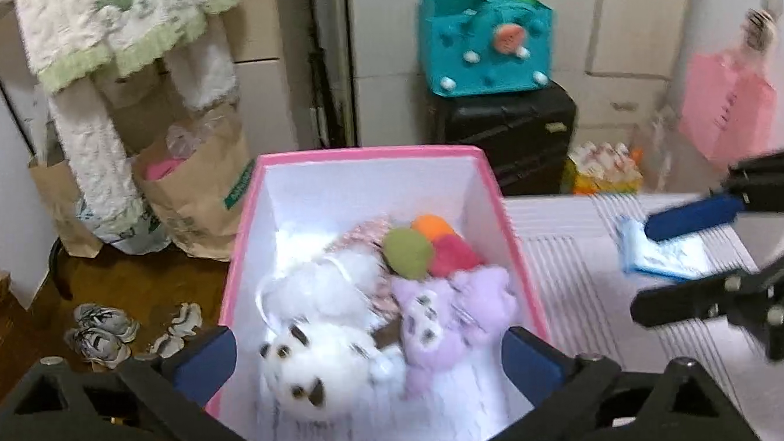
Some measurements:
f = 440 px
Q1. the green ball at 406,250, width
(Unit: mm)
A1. 45 millimetres

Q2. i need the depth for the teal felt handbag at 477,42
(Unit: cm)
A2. 84.9 centimetres

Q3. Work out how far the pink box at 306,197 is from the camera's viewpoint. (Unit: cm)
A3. 42.6 centimetres

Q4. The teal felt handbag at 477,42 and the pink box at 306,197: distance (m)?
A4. 0.637 metres

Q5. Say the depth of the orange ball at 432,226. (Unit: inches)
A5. 16.4 inches

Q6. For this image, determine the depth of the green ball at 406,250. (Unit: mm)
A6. 376 millimetres

